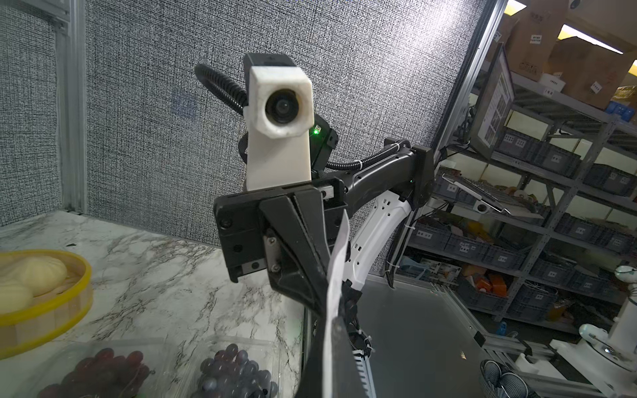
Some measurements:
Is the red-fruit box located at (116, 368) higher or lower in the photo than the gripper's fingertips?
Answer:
Lower
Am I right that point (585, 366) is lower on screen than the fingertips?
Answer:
Yes
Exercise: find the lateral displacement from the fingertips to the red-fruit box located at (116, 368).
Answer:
Left by 25.8 centimetres
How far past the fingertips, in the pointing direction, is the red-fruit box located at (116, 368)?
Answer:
9.5 centimetres
